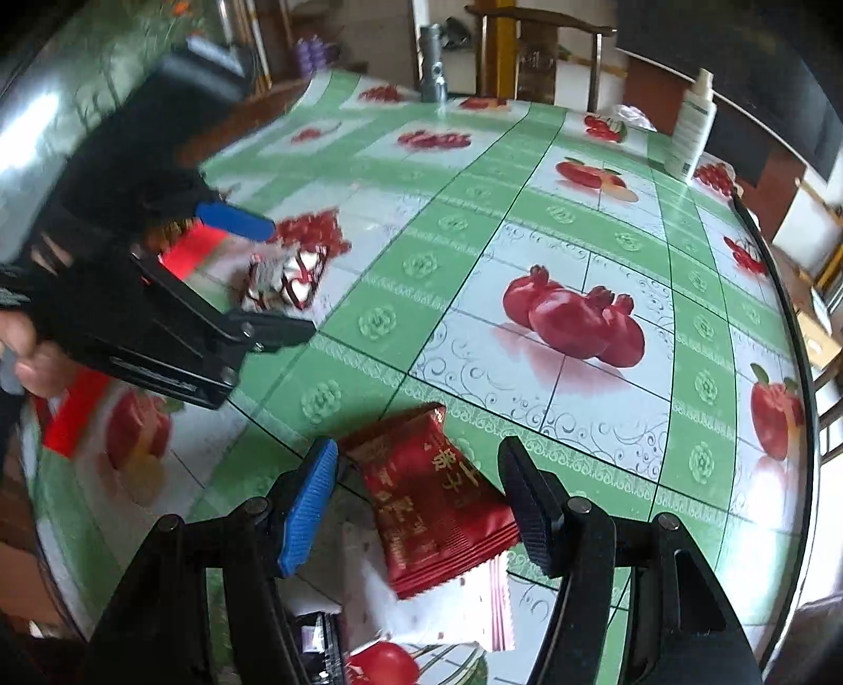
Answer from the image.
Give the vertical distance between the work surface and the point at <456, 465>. 24 mm
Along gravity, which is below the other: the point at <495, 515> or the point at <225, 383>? The point at <495, 515>
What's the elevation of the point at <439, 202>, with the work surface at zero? 0 mm
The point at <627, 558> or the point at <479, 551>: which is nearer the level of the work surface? The point at <479, 551>
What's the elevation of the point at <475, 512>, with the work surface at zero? 23 mm
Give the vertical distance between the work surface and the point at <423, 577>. 22 mm
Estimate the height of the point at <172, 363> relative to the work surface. 65 mm
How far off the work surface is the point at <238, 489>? 0 mm
